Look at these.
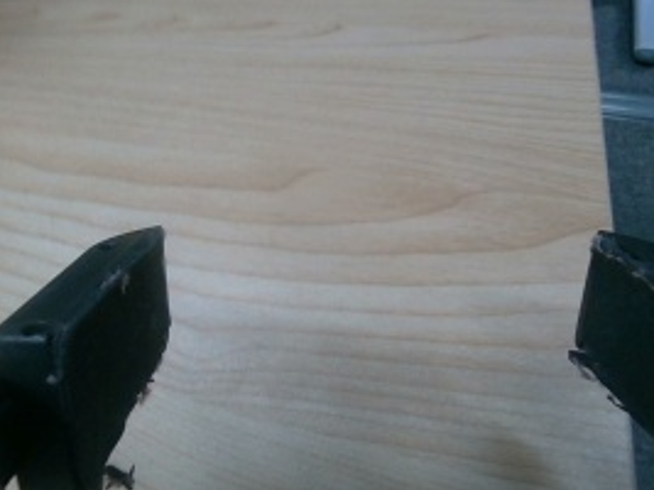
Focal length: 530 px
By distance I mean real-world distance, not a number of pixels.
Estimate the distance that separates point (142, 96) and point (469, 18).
14.8 centimetres
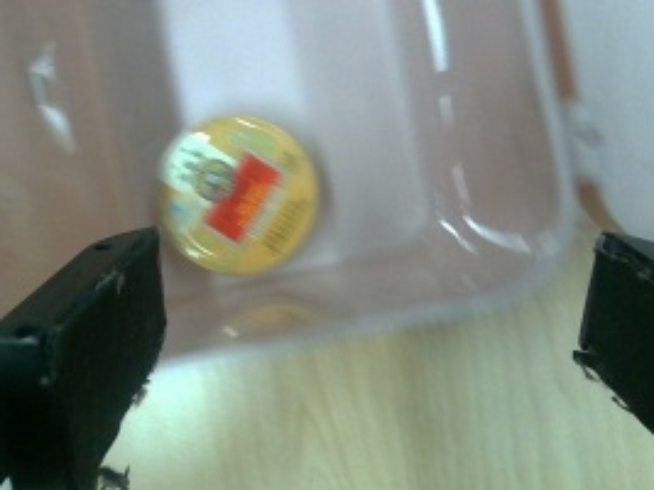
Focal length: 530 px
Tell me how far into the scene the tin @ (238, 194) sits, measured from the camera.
23.7 centimetres
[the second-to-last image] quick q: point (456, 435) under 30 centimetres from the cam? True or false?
true
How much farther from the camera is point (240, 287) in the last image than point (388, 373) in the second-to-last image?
12.8 centimetres
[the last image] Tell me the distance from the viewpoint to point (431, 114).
25.3 centimetres
